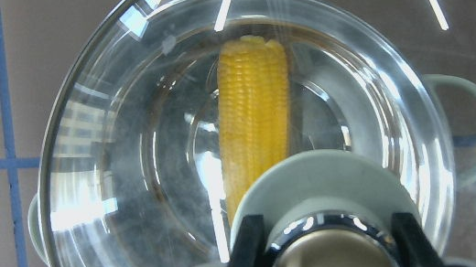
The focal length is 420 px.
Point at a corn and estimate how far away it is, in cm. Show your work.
Position in the image: (253, 76)
Opposite edges: (220, 129), (288, 127)
Size in the image = sqrt((288 - 220)^2 + (129 - 127)^2) = 68 px
True size ≈ 4.7 cm
Depth = focal length * true size / size in the image = 420 * 4.7 / 68 = 29.0 cm
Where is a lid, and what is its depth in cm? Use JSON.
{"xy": [284, 41], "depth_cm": 27.1}
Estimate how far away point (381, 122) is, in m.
0.280
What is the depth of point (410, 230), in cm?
13.9
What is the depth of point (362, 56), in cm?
24.6
